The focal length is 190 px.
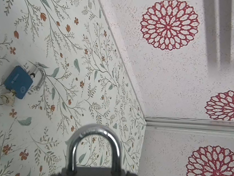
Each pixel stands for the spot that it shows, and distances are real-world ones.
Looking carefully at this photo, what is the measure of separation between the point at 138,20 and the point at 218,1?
221 mm

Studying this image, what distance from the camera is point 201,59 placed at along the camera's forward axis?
2.192 ft

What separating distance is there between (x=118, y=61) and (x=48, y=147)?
0.379 metres

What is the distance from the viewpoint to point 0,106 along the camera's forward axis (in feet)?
0.864

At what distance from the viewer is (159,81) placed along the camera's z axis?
2.588ft

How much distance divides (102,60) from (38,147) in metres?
0.297

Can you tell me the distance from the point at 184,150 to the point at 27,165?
2.275 ft

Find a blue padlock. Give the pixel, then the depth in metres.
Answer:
(17, 82), 0.274 metres

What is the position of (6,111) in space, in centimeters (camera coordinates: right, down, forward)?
(-16.9, 3.4, 27.2)

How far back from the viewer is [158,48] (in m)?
0.677

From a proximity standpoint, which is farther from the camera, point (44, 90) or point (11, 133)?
point (44, 90)

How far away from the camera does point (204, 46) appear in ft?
2.067

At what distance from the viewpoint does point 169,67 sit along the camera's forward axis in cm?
72.6

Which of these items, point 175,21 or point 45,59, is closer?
point 45,59

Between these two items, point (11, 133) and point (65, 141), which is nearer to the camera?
point (11, 133)

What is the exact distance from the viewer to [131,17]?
61.8cm

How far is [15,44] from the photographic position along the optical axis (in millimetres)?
287

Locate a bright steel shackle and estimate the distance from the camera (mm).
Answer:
[115, 153], 96 mm

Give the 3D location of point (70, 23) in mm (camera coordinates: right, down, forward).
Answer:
(-109, -139, 417)
